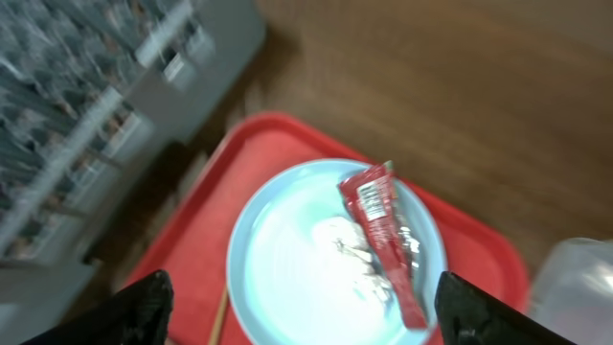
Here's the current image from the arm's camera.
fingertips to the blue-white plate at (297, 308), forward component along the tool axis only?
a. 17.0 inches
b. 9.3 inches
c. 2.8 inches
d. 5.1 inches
d
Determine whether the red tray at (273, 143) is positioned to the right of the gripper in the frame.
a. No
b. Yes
a
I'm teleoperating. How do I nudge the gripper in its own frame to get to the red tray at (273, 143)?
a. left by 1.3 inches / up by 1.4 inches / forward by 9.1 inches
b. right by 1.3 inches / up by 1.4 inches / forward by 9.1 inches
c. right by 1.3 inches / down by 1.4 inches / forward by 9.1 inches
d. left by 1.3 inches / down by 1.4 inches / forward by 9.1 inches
d
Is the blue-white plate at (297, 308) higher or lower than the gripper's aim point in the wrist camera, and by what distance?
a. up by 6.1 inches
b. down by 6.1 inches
b
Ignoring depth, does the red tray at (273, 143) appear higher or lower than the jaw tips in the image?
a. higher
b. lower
a
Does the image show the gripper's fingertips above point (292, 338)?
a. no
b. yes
b
